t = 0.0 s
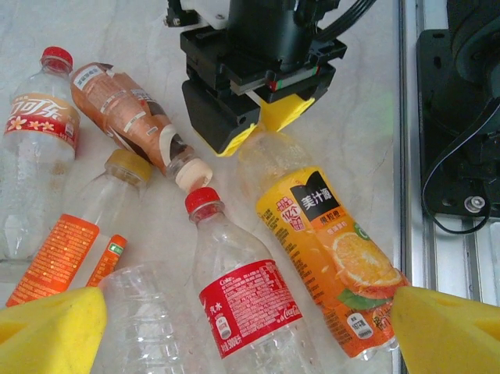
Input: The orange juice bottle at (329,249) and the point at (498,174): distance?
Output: approximately 0.165m
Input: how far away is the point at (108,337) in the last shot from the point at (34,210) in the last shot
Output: approximately 0.148m
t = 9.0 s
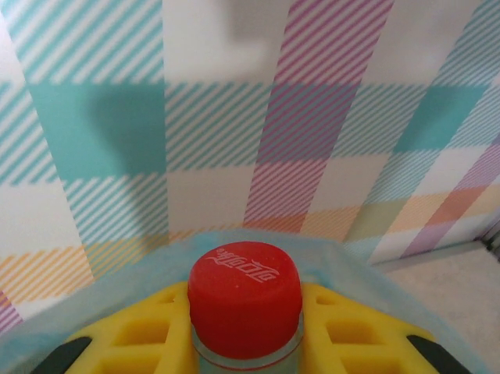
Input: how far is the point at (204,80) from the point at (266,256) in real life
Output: approximately 0.184m
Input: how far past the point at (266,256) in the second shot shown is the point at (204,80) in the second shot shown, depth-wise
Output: approximately 0.149m
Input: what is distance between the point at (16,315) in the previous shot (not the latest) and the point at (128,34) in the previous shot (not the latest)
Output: approximately 0.412m
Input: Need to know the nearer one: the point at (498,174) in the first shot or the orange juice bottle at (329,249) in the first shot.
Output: the orange juice bottle at (329,249) in the first shot
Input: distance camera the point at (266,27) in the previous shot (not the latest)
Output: approximately 0.175m
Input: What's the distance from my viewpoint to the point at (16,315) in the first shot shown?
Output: approximately 0.071m
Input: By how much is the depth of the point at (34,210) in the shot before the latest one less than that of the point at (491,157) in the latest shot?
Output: 0.169m
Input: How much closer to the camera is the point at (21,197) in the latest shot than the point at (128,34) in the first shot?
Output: 0.144m
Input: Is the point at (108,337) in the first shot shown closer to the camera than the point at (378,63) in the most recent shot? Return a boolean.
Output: true
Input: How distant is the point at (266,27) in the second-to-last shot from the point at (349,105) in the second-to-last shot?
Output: approximately 0.160m
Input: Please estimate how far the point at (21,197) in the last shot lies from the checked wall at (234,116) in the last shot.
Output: approximately 0.191m
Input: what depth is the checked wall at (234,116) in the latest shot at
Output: approximately 0.264m
